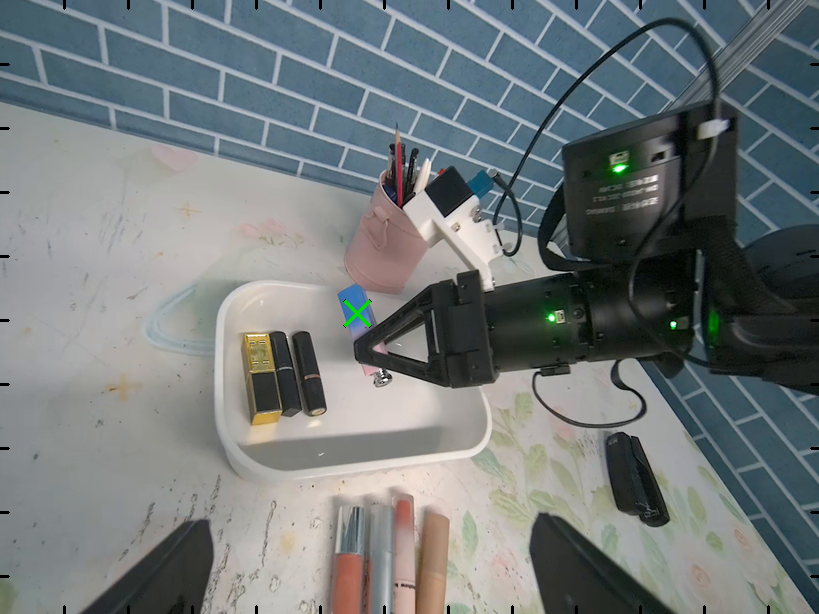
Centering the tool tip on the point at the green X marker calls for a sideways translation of 0.9 cm left.
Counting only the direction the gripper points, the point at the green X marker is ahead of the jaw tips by 16.7 cm.
